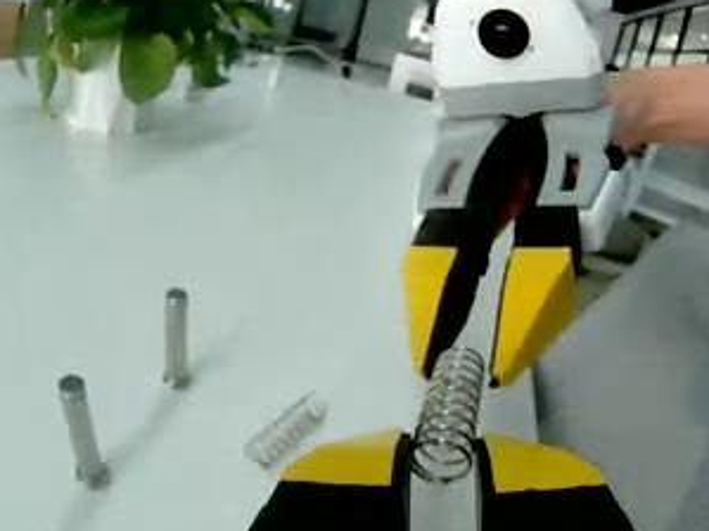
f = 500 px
(1) Depth to the spring near (451, 413), please. Use centimetres.
Solution: 12.3
(2) Depth to the spot at pixel (273, 264), please. Use centimetres.
Solution: 41.3
(3) Depth to the spot at pixel (283, 420), please. Use centimetres.
Solution: 24.7
(4) Depth to the spot at pixel (226, 297), please. Use centimetres.
Solution: 35.5
(5) Depth to the spot at pixel (276, 242), please. Use centimetres.
Solution: 45.1
(6) Depth to the spot at pixel (335, 112), please. Use centimetres.
Solution: 106.7
